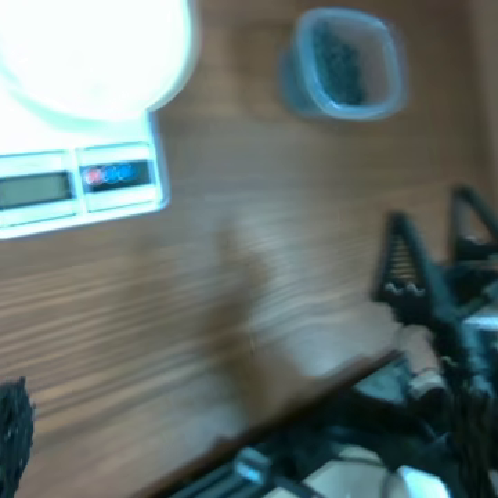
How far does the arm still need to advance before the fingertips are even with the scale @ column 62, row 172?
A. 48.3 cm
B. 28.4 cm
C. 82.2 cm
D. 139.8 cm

B. 28.4 cm

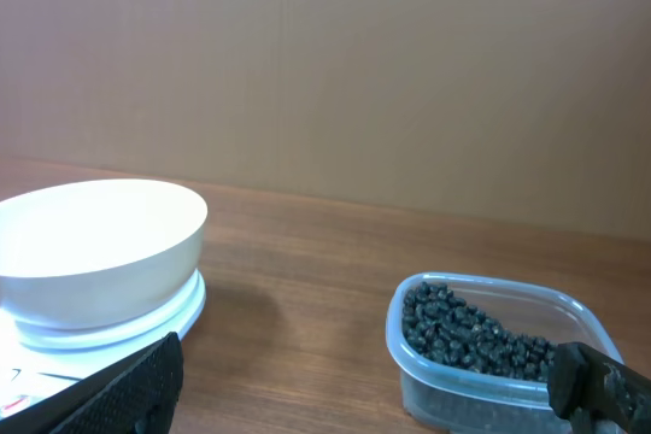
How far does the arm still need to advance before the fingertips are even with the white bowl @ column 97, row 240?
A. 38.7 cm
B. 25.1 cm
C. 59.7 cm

B. 25.1 cm

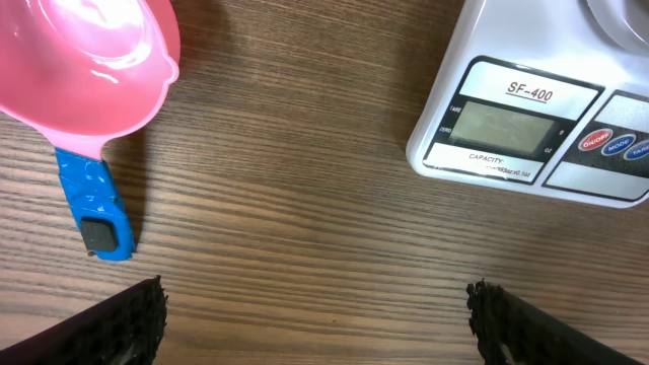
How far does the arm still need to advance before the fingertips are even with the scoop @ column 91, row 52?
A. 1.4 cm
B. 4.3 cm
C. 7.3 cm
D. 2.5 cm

C. 7.3 cm

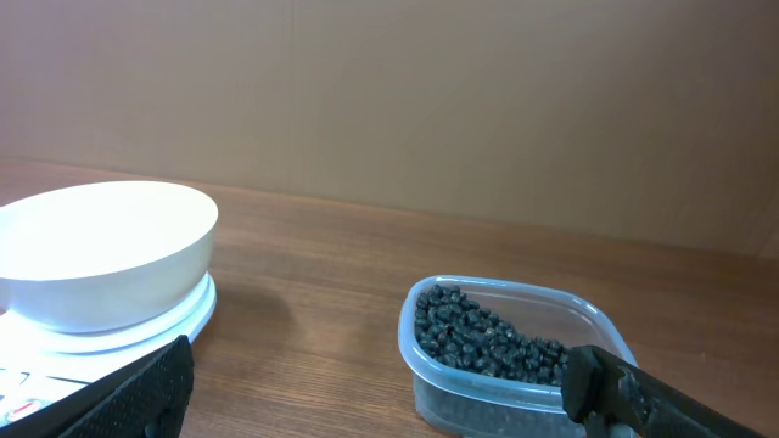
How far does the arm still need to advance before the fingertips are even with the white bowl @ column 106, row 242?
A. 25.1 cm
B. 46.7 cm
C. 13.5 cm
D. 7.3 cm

A. 25.1 cm

